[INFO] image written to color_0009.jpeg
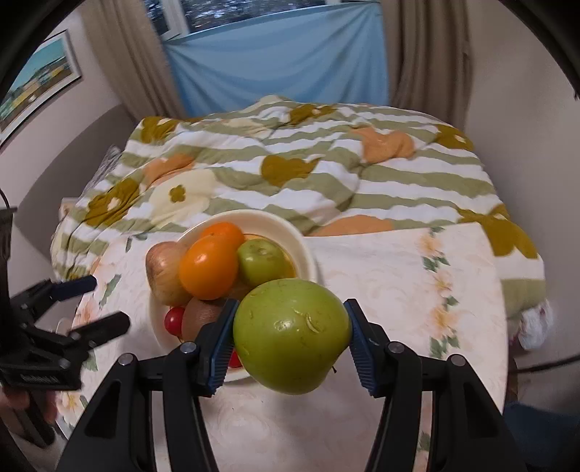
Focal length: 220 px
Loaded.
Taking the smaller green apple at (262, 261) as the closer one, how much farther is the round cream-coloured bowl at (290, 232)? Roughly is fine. About 0.04 meters further away.
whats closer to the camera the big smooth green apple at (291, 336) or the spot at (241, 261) I'd say the big smooth green apple at (291, 336).
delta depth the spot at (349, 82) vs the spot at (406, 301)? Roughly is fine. The gap is 0.79 meters.
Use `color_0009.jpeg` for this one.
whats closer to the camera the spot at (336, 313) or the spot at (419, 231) Looks like the spot at (336, 313).
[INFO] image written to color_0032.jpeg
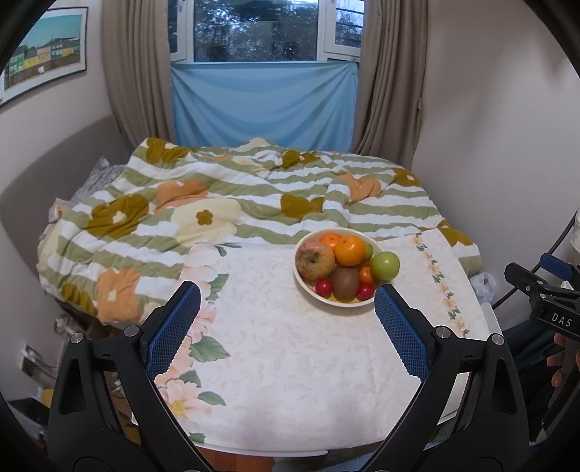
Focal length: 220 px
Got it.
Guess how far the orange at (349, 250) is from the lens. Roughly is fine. It's roughly 0.38 meters from the lens.
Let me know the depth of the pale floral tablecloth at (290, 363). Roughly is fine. Somewhere near 0.29 meters.
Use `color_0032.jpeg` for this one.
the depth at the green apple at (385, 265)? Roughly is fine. I'd say 0.37 meters.
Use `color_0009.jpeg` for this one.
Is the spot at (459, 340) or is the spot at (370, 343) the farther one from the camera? Looks like the spot at (459, 340).
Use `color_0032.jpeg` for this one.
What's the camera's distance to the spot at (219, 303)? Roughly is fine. It's roughly 0.37 meters from the lens.
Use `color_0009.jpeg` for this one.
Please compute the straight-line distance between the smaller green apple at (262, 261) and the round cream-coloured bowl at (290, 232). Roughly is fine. 0.05 meters or so.
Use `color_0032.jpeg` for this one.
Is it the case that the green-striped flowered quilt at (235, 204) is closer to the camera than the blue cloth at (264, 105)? yes
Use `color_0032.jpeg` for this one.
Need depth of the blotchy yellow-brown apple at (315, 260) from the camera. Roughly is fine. Close to 0.39 meters.
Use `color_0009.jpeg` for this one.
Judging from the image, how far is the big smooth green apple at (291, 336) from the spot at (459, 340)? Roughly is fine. Somewhere around 0.20 meters.
